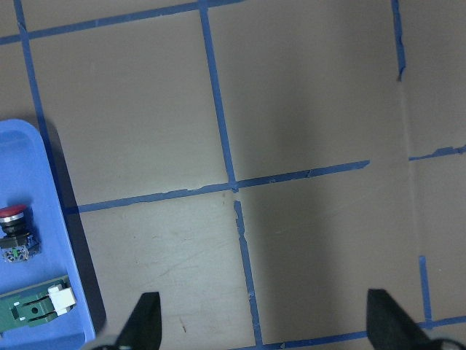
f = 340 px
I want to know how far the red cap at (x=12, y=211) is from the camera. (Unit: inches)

17.2

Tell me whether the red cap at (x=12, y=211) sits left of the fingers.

yes

